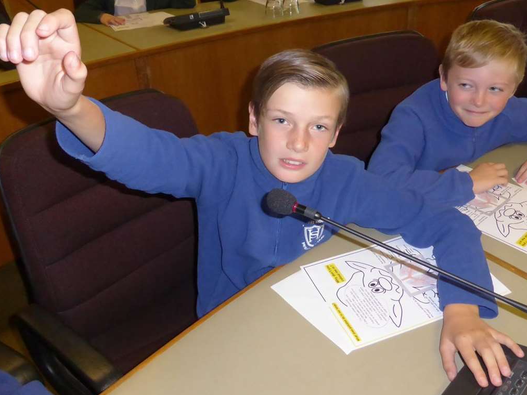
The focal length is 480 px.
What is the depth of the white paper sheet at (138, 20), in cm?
249.0
